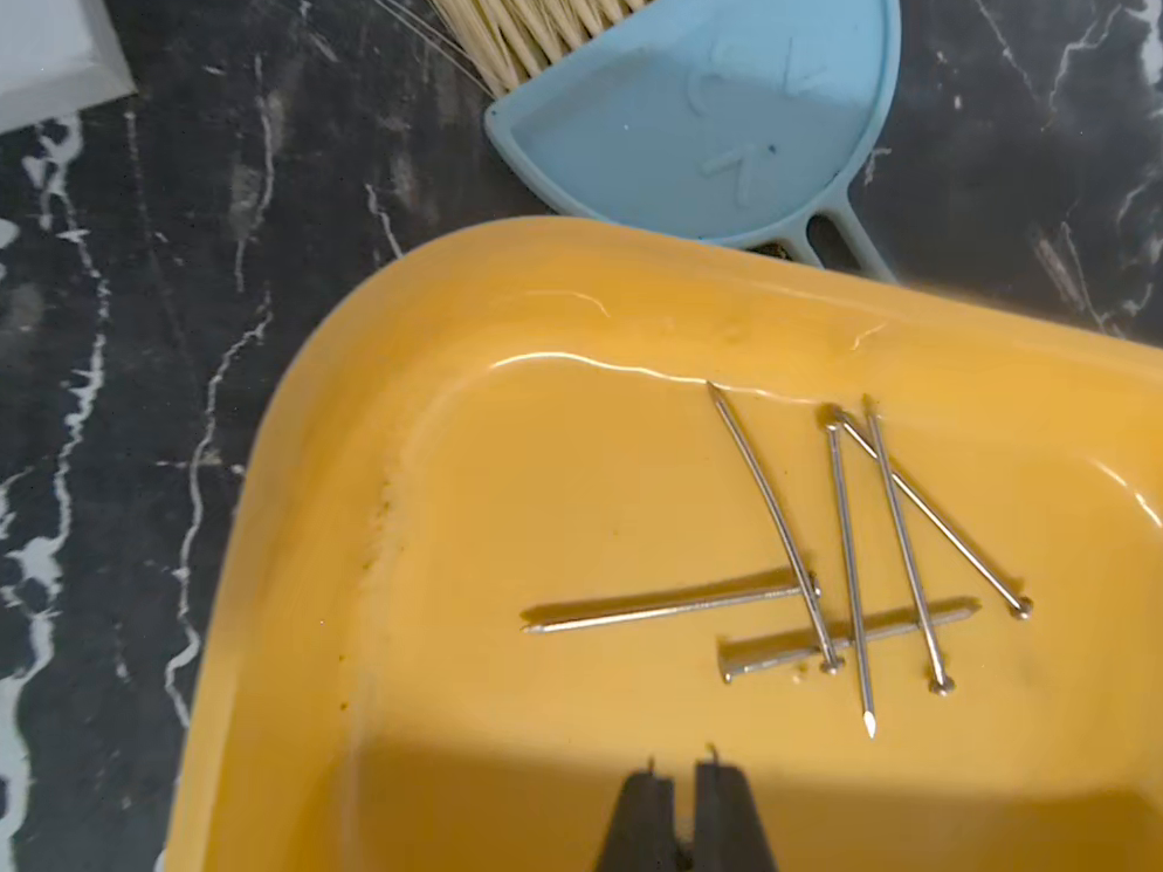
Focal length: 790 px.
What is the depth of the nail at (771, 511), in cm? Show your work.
Real span: about 7.2 cm
Endpoints: (720, 388), (836, 669)
Span in pixels = sqrt((836 - 720)^2 + (669 - 388)^2) = 304 px
Depth = focal length * real span / span in pixels = 790 * 7.2 / 304 = 18.7 cm
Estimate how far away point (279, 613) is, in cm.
13.3
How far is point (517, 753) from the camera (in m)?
0.186
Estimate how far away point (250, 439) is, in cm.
18.2
